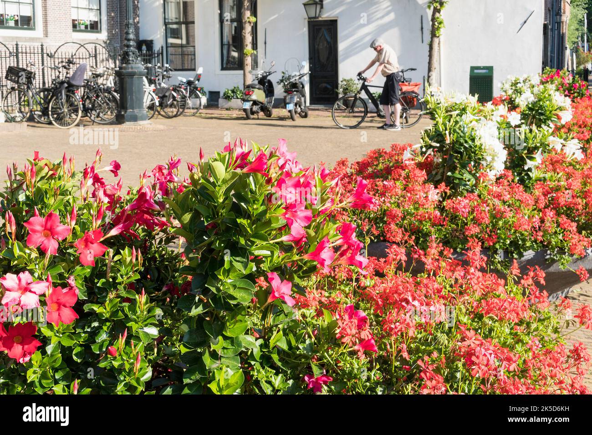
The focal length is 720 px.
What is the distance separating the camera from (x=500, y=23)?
18.8 meters

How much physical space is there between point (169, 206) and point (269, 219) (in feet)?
1.16

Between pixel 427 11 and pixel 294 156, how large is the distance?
60.2 ft

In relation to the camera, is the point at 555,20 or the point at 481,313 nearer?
the point at 481,313

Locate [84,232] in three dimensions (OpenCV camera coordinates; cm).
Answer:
(-62, 4, 210)

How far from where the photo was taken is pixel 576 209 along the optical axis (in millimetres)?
4355

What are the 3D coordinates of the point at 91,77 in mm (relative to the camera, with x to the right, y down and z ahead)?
(-4442, -3048, 15609)

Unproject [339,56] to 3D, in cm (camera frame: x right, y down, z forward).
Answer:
(123, -460, 2052)

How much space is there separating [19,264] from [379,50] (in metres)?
13.3

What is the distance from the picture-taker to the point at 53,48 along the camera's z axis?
789 inches

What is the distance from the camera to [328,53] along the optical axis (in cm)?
2086

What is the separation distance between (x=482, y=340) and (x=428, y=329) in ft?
0.72

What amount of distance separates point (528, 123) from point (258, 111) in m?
11.8

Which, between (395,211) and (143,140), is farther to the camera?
(143,140)

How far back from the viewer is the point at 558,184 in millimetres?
4605

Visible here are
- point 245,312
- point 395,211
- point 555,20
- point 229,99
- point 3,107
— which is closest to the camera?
point 245,312

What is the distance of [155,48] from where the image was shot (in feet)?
75.3

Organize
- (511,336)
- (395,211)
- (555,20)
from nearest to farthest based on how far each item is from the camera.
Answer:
(511,336)
(395,211)
(555,20)

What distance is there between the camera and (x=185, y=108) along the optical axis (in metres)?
18.5

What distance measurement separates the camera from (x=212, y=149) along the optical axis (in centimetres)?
1133

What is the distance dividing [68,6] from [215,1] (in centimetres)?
436

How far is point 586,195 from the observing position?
14.5 ft

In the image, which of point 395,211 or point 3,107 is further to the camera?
point 3,107
